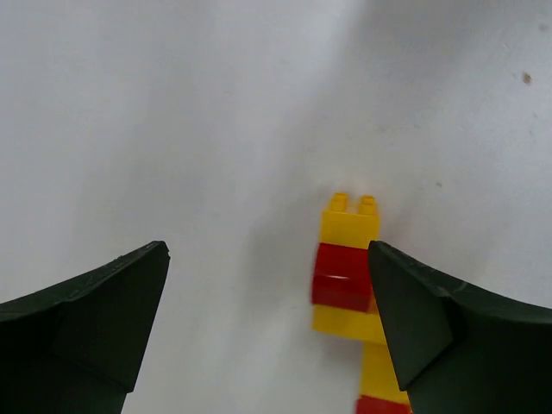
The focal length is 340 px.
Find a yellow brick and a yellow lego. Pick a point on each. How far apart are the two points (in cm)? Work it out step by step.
Yellow brick: pixel (341, 323), depth ≈ 20.4 cm
Yellow lego: pixel (349, 224), depth ≈ 19.0 cm
Offset across the image ≈ 6.0 cm
Depth offset = 20.4 - 19.0 = 1.4 cm
Distance = sqrt(offset across the image^2 + depth offset^2) = sqrt(6.0^2 + 1.4^2) = 6.2 cm
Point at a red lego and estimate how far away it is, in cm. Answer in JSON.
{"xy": [341, 285], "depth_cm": 18.9}
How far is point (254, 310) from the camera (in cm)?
27.5
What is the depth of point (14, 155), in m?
0.304
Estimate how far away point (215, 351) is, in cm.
29.8
